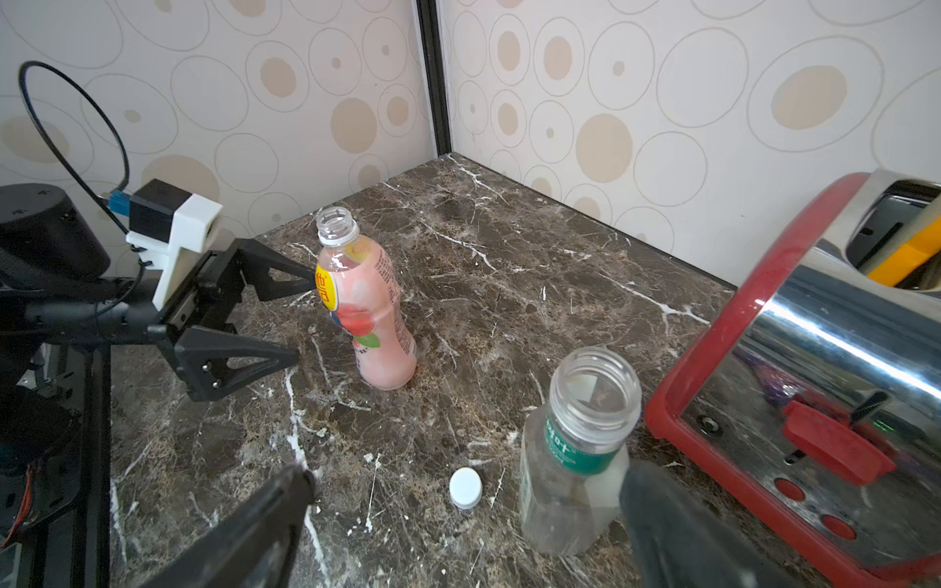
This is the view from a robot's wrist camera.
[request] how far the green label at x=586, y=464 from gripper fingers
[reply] approx 9.7 centimetres
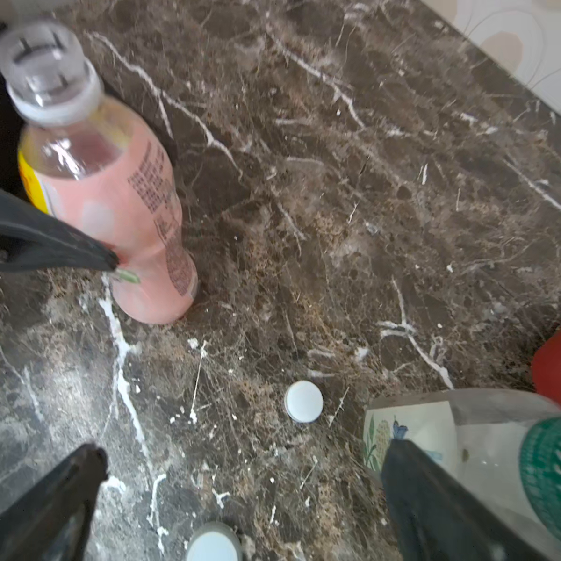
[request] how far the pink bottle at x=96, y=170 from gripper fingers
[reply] approx 12.1 centimetres
